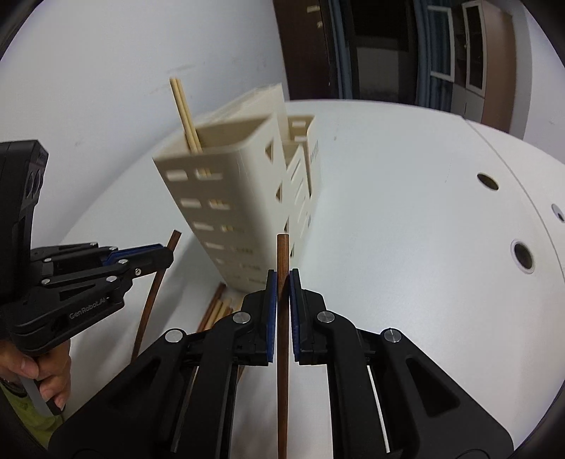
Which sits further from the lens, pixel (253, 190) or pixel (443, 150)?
pixel (443, 150)

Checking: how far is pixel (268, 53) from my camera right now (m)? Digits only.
1.345

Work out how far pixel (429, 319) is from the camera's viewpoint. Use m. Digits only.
0.157

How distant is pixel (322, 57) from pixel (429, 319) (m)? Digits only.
2.082

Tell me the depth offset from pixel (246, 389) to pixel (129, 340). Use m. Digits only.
0.038

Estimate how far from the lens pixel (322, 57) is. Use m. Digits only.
1.497

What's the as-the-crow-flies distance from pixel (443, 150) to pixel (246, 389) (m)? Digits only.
0.533

